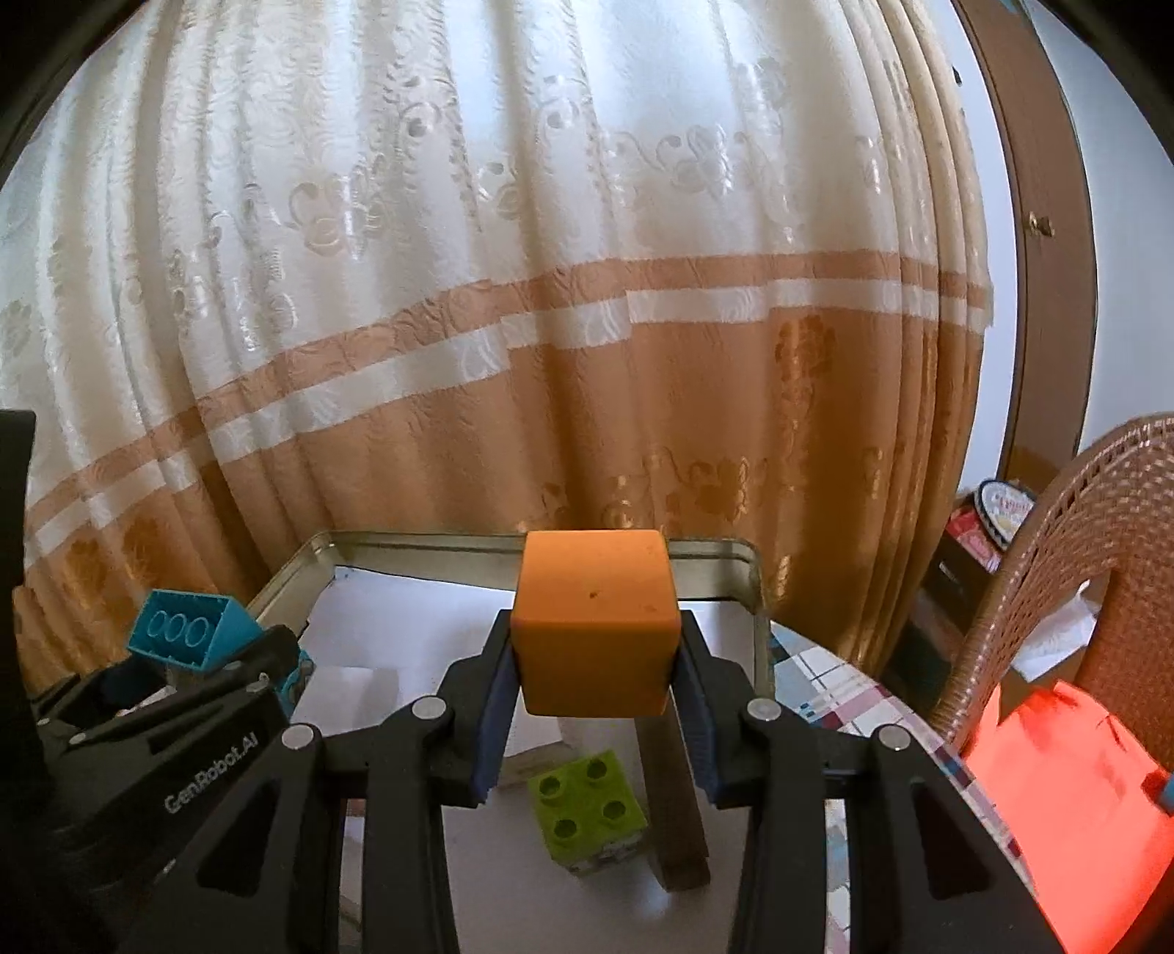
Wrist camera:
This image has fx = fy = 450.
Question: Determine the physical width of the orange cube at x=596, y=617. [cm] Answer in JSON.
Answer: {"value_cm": 3.8}

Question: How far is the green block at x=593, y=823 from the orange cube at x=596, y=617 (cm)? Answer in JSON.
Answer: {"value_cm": 7.3}

